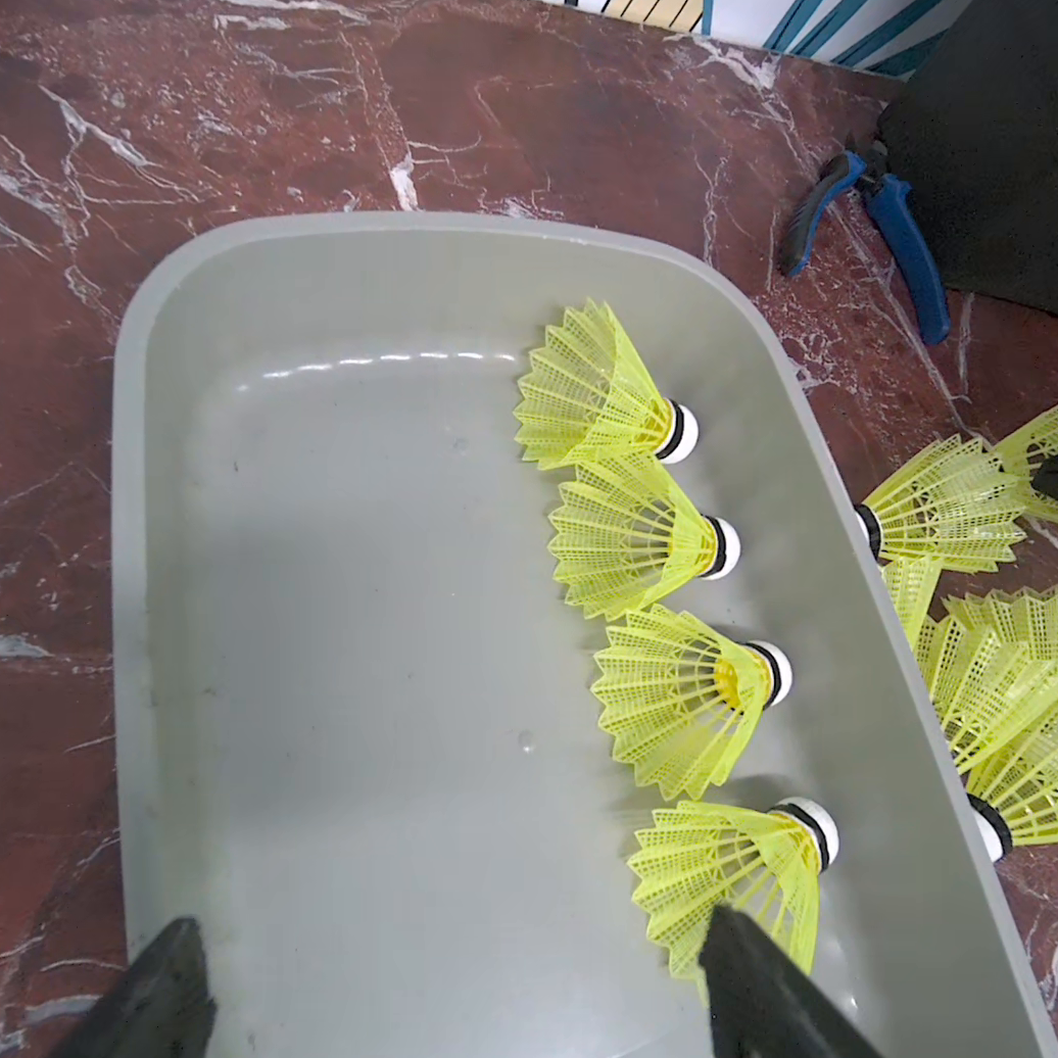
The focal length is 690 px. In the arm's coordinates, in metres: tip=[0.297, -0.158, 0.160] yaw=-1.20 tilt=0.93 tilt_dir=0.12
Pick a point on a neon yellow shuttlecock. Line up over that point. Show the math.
Neon yellow shuttlecock: at (591, 410)
Where the gripper would land: (315, 907)
Error right in the picture ≈ 0.091 m
Error up in the picture ≈ 0.171 m
Picture right, in the arm's axes = (cos(yaw), sin(yaw)) = (cos(-1.20), sin(-1.20)) = (0.362, -0.932)
Picture up, in the arm's axes = (-sin(yaw), cos(yaw)) = (0.932, 0.362)
Move = error right × picture right + error up × picture up = 0.091 × (0.362, -0.932) + 0.171 × (0.932, 0.362) = (0.192, -0.023) m
New position = tip + move = (0.297, -0.158) + (0.192, -0.023) = (0.489, -0.181) m
Distance to move = √(0.192² + (-0.023)²) = 0.193 m
Lined up to begin with (within 0.02 m)? 0.193 ≥ 0.02, so no
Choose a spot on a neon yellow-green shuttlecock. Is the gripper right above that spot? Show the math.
Neon yellow-green shuttlecock: at (945, 508)
Where the gripper would land: (315, 907)
Error right in the picture ≈ 0.265 m
Error up in the picture ≈ 0.152 m
Picture right, in the arm's axes = (cos(yaw), sin(yaw)) = (cos(-1.20), sin(-1.20)) = (0.362, -0.932)
Picture up, in the arm's axes = (-sin(yaw), cos(yaw)) = (0.932, 0.362)
Move = error right × picture right + error up × picture up = 0.265 × (0.362, -0.932) + 0.152 × (0.932, 0.362) = (0.238, -0.192) m
New position = tip + move = (0.297, -0.158) + (0.238, -0.192) = (0.535, -0.350) m
Distance to move = √(0.238² + (-0.192)²) = 0.306 m
Lined up (within 0.02 m)? 0.306 ≥ 0.02, so no
